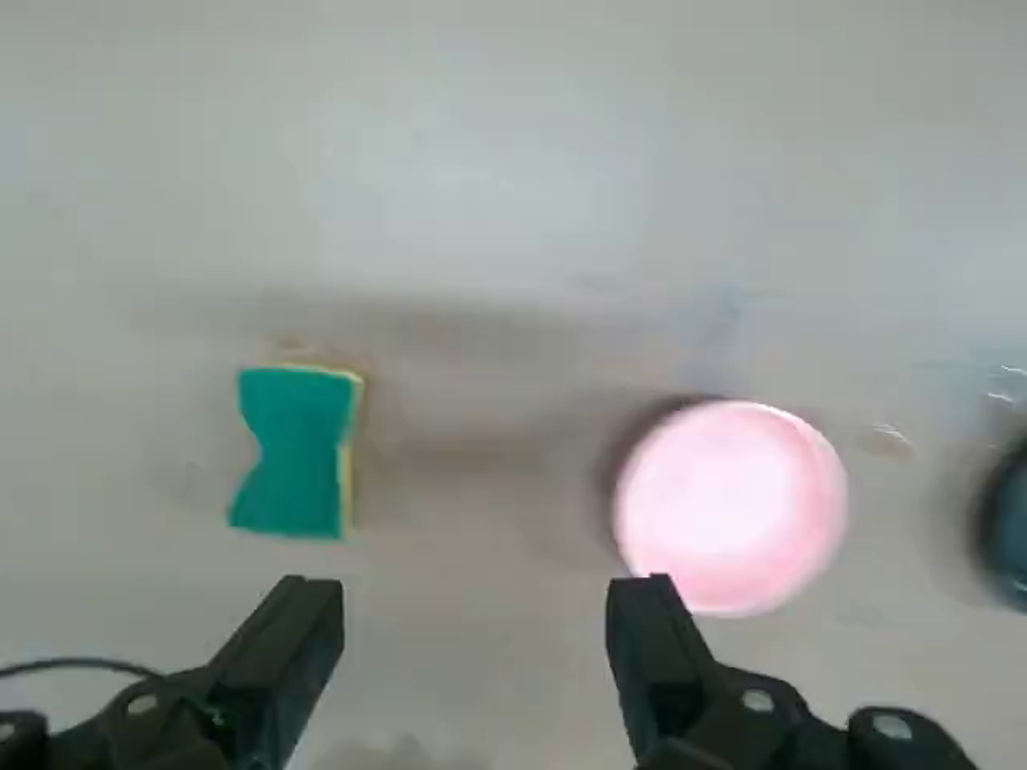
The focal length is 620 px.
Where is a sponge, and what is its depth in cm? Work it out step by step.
Location: (300, 409)
Opposite edges: (291, 536), (301, 366)
Size in pixels = sqrt((301 - 291)**2 + (536 - 366)**2) = 170 px
Physical size ~ 10.7 cm
Distance from the camera = focal length * physical size / size in pixels = 620 * 10.7 / 170 = 39.0 cm
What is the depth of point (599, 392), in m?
0.41
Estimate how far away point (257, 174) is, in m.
0.36
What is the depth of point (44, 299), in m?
0.37
